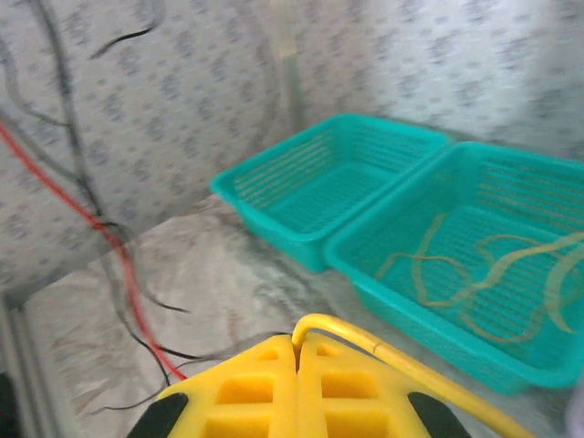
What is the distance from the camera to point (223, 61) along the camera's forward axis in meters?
0.752

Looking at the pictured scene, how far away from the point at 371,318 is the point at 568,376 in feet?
0.726

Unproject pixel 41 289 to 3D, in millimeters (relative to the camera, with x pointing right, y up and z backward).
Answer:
(-437, -122, -613)

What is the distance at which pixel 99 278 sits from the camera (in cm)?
61.2

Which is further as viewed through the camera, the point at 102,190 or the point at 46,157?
the point at 102,190

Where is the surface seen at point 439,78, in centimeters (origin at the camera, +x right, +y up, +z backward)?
(25.3, 24.3, -61.2)

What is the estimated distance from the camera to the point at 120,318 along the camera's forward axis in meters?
0.529

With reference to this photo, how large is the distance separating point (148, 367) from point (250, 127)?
1.911 ft

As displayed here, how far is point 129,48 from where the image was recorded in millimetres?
626

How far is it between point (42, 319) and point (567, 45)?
0.850m

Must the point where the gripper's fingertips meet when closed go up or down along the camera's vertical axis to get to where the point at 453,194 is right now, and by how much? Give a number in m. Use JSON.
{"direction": "up", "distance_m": 0.076}

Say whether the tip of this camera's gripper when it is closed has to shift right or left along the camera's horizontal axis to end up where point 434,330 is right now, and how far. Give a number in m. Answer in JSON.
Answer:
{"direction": "right", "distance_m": 0.126}

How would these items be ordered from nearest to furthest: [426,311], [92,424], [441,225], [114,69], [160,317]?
[426,311], [92,424], [160,317], [441,225], [114,69]

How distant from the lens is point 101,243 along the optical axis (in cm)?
71.7

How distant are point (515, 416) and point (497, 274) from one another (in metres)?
0.187

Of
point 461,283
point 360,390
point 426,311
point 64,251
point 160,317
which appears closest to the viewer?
point 360,390

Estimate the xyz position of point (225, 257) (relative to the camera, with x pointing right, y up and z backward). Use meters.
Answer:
(-0.114, -0.065, -0.602)

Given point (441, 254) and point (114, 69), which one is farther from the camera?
point (114, 69)

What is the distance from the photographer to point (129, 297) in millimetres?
565

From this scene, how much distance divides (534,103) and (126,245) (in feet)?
2.392

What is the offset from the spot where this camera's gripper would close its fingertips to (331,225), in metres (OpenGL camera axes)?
(0.048, 0.027, -0.362)

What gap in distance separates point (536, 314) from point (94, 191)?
0.732 meters

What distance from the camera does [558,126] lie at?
1.684 feet

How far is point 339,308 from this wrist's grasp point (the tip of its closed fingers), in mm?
401

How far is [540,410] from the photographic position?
0.343 metres

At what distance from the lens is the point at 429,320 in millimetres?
323

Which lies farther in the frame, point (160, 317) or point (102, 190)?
point (102, 190)
